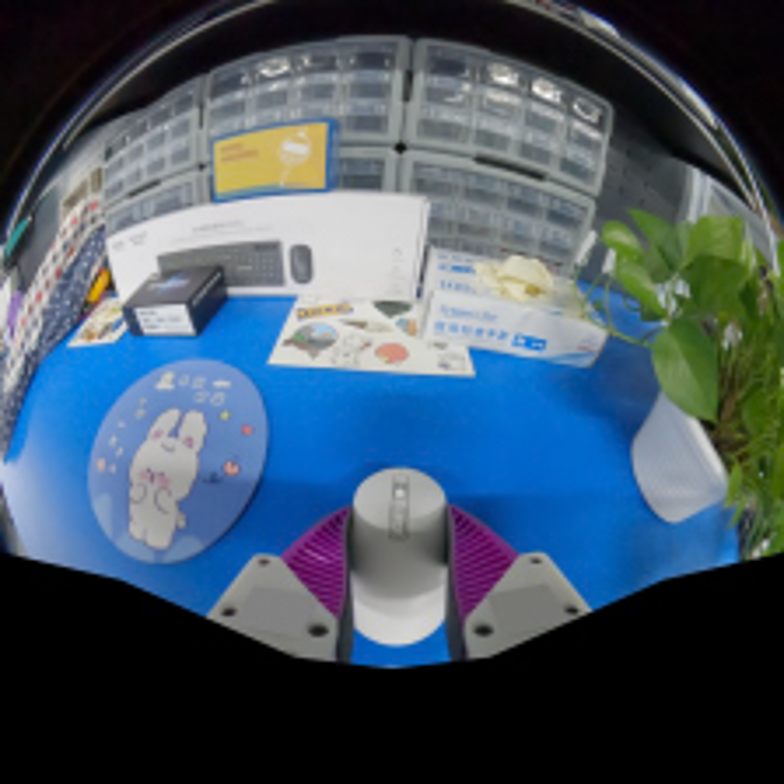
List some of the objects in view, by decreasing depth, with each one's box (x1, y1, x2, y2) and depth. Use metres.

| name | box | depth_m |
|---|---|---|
| clear plastic drawer cabinet | [399, 150, 595, 273] | 0.341 |
| sticker sheet | [270, 298, 476, 378] | 0.325 |
| white keyboard box | [108, 192, 430, 301] | 0.325 |
| clear plastic drawer cabinet | [336, 147, 399, 192] | 0.305 |
| small black box | [122, 266, 228, 336] | 0.279 |
| yellow box | [214, 119, 336, 200] | 0.241 |
| blue round mouse pad | [88, 360, 270, 564] | 0.207 |

